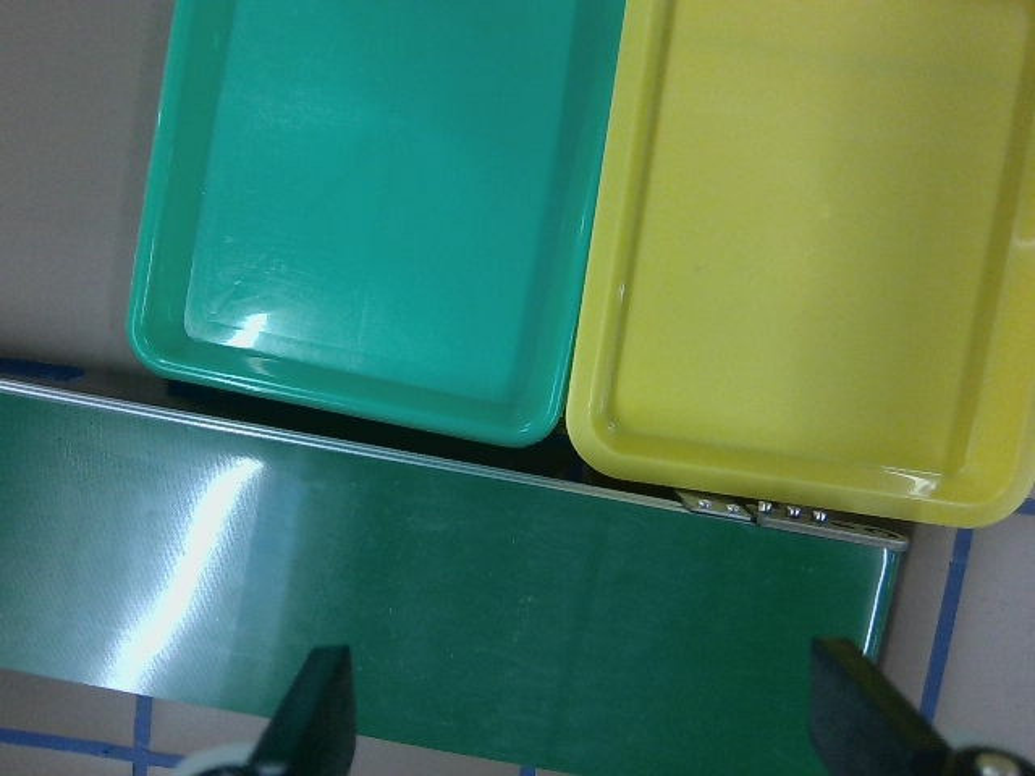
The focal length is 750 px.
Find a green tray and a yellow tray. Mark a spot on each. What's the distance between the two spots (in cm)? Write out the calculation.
Green tray: at (372, 185), depth ~ 43.5 cm
Yellow tray: at (806, 327), depth ~ 43.7 cm
Gap in the image plane ~ 26.4 cm
Depth gap = 43.7 - 43.5 = 0.2 cm
Distance = sqrt(gap in the image plane**2 + depth gap**2) = sqrt(26.4**2 + 0.2**2) = 26.4 cm
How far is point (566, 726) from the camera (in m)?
0.392
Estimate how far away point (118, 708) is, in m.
0.470
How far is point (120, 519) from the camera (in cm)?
38.9
